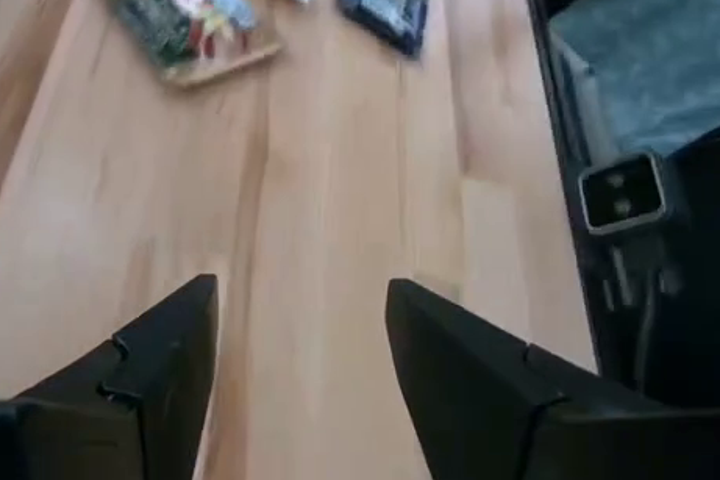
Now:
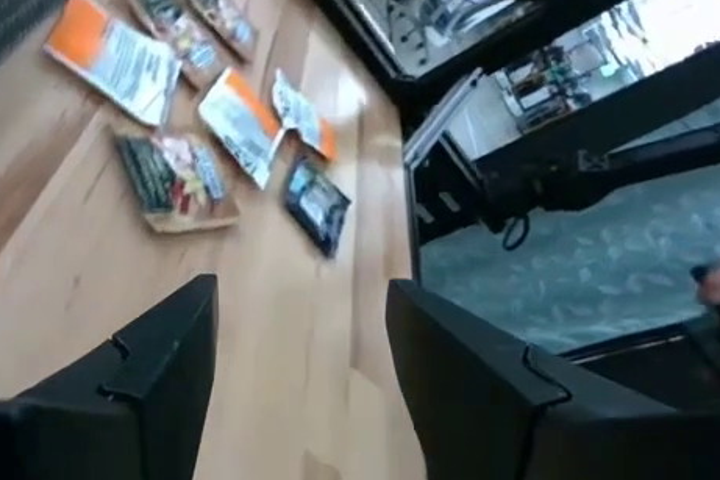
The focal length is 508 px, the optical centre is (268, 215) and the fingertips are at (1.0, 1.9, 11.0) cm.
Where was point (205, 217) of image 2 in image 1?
[239, 54]
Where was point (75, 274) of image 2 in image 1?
[101, 156]
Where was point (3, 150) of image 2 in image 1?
out of view
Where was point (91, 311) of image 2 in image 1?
[127, 194]
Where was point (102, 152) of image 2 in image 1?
[98, 17]
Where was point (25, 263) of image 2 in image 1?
[44, 158]
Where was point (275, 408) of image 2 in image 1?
[367, 238]
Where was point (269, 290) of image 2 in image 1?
[340, 111]
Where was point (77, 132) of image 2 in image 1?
[64, 4]
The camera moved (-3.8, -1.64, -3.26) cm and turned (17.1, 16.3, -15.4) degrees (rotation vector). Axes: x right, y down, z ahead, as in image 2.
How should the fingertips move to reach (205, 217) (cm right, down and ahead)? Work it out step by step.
In image 1: (239, 54)
Lens distortion: small
Without the rotation = (239, 54) rotated by (-17.1, -16.3, 15.4) degrees = (118, 185)
Parallax in x = 118 - 205 = -87 px
Pixels from centre = 118 - 268 = -150 px
Depth = (focal length * move right - pixels from centre * move ahead) / parallax = (508 * (-3.8) - (-150) * (-3.26)) / (-87) = (-1930.4 - 489) / (-87) = -2419.4 / (-87) = 27.8 cm
Right of the camera = (x - centre x) * depth / focal length = (205 - 268) * 27.8 / 508 = -3.4 cm
Down from the camera = (y - centre y) * depth / focal length = (217 - 215) * 27.8 / 508 = 0.1 cm
Offset = (right, down, depth) - fingertips = (-3.4, 0.1, 27.8) - (1.0, 1.9, 11.0) = (-4.4, -1.8, 16.8) cm
Between the fingers? no
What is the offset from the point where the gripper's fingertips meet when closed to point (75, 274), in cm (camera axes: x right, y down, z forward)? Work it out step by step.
In image 1: (101, 156)
Lens distortion: small
Without the rotation = (101, 156) rotated by (-17.1, -16.3, 15.4) degrees = (-74, 240)
Parallax in x = -74 - 75 = -149 px
Pixels from centre = -74 - 268 = -342 px
Depth = (focal length * move right - pixels from centre * move ahead) / parallax = (508 * (-3.8) - (-342) * (-3.26)) / (-149) = (-1930.4 - 1114.92) / (-149) = -3045.32 / (-149) = 20.4 cm
Right of the camera = (x - centre x) * depth / focal length = (75 - 268) * 20.4 / 508 = -7.8 cm
Down from the camera = (y - centre y) * depth / focal length = (274 - 215) * 20.4 / 508 = 2.4 cm
Offset = (right, down, depth) - fingertips = (-7.8, 2.4, 20.4) - (1.0, 1.9, 11.0) = (-8.8, 0.5, 9.4) cm
Between the fingers? no
